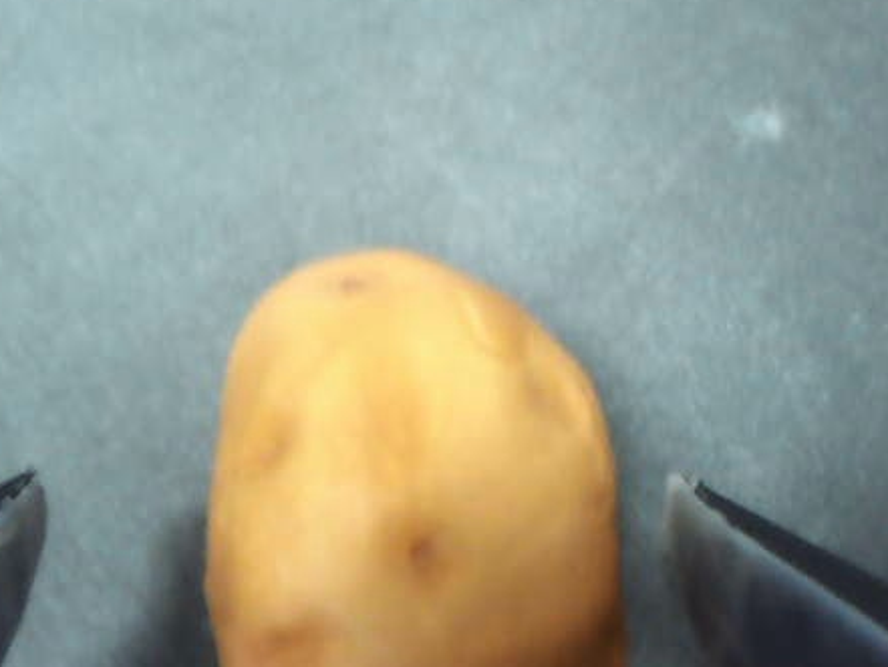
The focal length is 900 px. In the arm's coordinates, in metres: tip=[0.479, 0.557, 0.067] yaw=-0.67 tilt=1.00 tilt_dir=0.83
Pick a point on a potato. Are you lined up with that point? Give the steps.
Potato: pixel (411, 575)
Going straight down, the gripper lands at: (371, 496)
Error right in the picture ≈ 0.003 m
Error up in the picture ≈ -0.020 m
Picture right, in the arm's axes = (cos(yaw), sin(yaw)) = (cos(-0.67), sin(-0.67)) = (0.784, -0.621)
Picture up, in the arm's axes = (-sin(yaw), cos(yaw)) = (0.621, 0.784)
Move = error right × picture right + error up × picture up = 0.003 × (0.784, -0.621) + (-0.020) × (0.621, 0.784) = (-0.010, -0.018) m
Target = tip + move = (0.479, 0.557) + (-0.010, -0.018) = (0.469, 0.539) m
Length of the move = √((-0.010)² + (-0.018)²) = 0.021 m
Lined up (within 0.02 m)? 0.021 ≥ 0.02, so no
